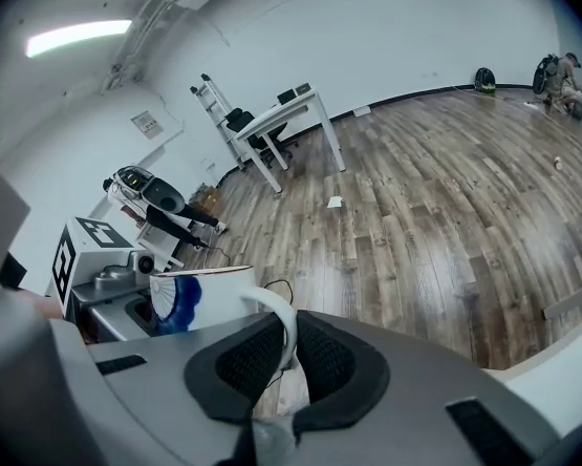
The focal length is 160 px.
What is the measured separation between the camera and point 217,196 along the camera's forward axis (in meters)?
2.675

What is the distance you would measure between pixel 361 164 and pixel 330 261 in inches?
40.44

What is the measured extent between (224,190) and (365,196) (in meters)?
2.596

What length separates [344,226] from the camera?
1045 millimetres

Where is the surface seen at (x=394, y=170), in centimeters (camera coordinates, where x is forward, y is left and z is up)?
(110.8, -84.5, 50.9)

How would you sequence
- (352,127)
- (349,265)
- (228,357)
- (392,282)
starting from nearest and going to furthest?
(228,357) < (392,282) < (349,265) < (352,127)

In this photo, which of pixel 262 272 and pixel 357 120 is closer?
pixel 262 272

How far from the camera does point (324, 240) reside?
1.051 meters

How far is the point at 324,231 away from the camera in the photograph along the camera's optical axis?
1.103m

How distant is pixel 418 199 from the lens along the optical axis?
0.857m

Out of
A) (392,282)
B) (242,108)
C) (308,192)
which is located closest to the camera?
(392,282)

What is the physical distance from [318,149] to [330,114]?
1041mm

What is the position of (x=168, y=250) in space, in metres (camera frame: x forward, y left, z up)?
(2.152, 1.955, -0.275)

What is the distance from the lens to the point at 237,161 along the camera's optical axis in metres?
3.095

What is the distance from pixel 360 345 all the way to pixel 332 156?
6.341 feet

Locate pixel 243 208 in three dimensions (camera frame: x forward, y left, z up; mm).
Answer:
(1979, 607, 318)

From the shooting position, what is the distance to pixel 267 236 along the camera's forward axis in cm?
138.1

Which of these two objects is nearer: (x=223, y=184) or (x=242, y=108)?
(x=242, y=108)

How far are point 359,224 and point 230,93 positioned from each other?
312.2cm

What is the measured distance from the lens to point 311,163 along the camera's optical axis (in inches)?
72.31

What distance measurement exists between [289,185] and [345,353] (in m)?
1.793

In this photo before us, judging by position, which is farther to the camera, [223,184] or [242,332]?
[223,184]

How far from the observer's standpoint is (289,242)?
1.198 m
